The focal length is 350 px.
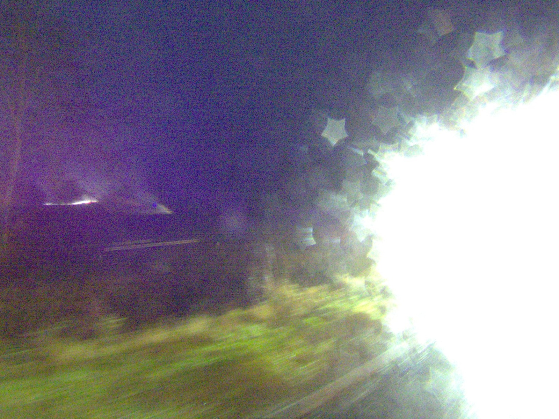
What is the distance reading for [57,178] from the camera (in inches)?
834

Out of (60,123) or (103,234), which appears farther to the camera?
(103,234)

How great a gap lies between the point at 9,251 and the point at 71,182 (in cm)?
567

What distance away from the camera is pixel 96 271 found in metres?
24.0

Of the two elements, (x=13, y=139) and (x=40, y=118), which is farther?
(x=40, y=118)

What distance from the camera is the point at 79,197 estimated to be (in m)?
22.3

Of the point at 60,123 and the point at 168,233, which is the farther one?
the point at 168,233

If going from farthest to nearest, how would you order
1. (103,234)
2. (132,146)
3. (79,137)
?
(103,234), (132,146), (79,137)

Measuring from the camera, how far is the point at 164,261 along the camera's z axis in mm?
33561

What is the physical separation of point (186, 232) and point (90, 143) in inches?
1537

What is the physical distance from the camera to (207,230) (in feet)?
204

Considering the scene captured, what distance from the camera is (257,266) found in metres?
19.9

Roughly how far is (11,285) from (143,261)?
1973 centimetres

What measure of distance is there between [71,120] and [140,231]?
44142mm

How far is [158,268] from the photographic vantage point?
116 ft

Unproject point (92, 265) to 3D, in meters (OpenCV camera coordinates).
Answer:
(-14.58, 4.21, 26.43)

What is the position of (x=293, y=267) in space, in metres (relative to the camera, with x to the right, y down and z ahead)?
(0.67, 2.68, 16.74)

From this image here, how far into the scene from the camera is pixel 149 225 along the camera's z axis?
7870 cm

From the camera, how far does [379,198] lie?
4699cm

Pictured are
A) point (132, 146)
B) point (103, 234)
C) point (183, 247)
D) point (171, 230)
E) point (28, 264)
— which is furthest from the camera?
point (171, 230)

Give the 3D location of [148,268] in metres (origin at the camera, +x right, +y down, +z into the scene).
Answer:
(-13.88, 6.01, 36.34)

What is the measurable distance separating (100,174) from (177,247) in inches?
543

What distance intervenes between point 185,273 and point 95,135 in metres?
13.6
